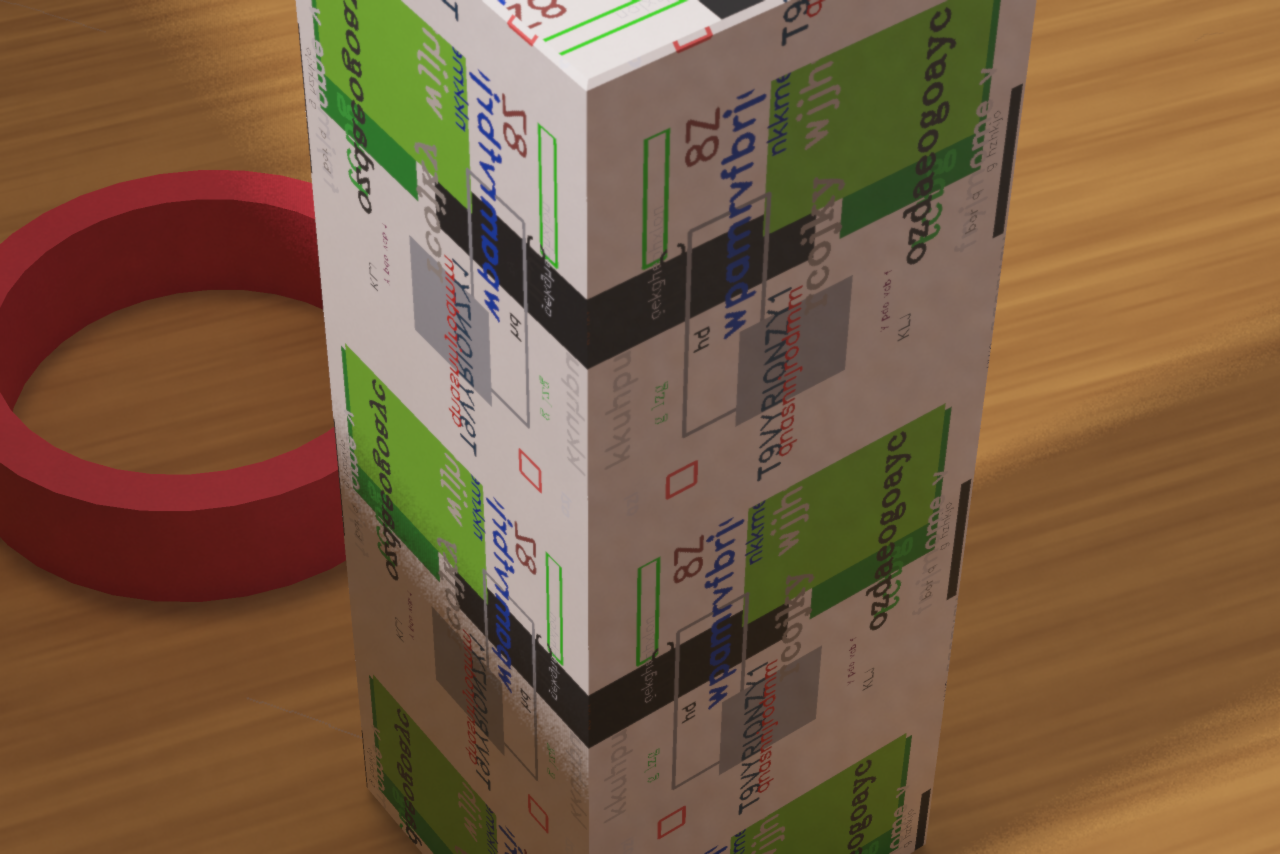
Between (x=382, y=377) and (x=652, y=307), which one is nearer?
(x=652, y=307)

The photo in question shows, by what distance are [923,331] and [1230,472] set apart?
0.579ft

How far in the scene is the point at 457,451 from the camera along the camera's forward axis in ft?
1.31

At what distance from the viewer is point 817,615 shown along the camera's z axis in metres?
0.42

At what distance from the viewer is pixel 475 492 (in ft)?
1.31

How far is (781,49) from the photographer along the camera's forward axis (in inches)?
13.38

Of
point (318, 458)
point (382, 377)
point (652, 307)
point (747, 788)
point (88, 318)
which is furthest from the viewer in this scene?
point (88, 318)

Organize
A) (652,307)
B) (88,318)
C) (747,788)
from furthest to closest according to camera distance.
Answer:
(88,318)
(747,788)
(652,307)

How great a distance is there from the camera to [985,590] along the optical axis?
1.741 feet

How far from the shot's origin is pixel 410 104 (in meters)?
0.36

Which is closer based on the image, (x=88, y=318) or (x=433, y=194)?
(x=433, y=194)

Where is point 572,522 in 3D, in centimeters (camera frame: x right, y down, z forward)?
(-0.9, 1.2, 37.7)

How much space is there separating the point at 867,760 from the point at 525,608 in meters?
0.08

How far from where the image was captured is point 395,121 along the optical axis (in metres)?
0.37

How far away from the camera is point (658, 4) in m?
0.33

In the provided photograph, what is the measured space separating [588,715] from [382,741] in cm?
8.7

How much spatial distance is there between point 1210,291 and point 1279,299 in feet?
0.05

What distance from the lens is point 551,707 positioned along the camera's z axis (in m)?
0.41

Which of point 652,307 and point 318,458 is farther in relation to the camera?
point 318,458

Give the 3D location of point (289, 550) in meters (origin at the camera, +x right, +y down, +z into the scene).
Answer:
(-0.063, 0.022, 0.524)

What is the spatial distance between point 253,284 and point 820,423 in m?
0.22

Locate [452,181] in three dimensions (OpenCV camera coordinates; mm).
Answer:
(-24, -31, 363)

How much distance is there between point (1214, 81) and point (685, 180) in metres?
0.32
